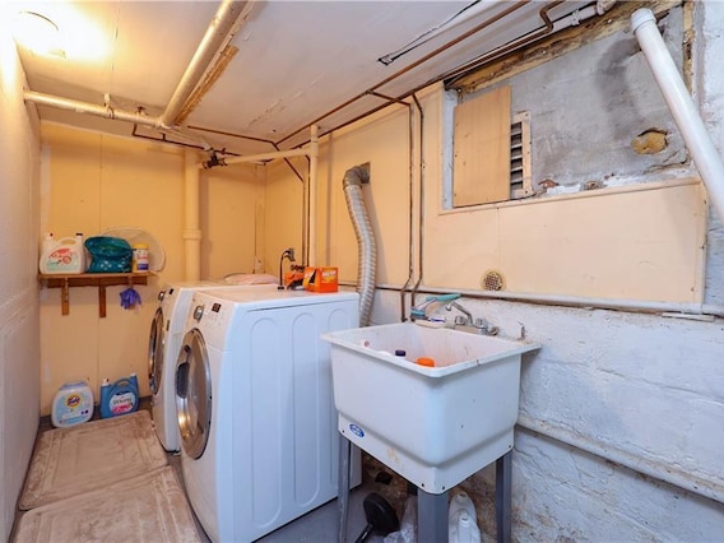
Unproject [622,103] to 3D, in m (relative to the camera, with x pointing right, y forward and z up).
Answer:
(0.94, 1.27, 0.61)

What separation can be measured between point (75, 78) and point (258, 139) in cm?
123

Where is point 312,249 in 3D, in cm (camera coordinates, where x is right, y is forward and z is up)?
(-39, 255, 17)

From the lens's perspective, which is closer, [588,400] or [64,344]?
[588,400]

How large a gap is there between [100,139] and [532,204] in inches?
125

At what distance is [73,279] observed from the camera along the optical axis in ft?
8.13

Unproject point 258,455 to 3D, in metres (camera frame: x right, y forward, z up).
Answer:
(-0.46, 1.45, -0.81)

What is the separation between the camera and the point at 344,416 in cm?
138

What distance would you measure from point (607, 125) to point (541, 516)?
5.17ft

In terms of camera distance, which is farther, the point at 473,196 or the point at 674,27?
the point at 473,196

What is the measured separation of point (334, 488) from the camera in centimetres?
174

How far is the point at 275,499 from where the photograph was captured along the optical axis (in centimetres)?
151

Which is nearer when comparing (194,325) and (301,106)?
(194,325)

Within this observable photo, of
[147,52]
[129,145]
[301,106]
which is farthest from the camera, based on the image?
[129,145]

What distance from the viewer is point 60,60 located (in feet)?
5.31

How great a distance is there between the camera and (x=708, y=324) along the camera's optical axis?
1.07m

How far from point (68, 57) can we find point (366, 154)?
1.67 m

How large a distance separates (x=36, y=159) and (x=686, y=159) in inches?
137

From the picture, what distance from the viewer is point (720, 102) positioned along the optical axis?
105 centimetres

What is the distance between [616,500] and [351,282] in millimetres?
1701

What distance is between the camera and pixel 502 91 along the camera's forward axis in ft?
5.27

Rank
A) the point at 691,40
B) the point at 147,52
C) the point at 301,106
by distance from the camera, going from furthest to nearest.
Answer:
the point at 301,106 → the point at 147,52 → the point at 691,40

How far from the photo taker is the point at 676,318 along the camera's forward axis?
1.13 meters
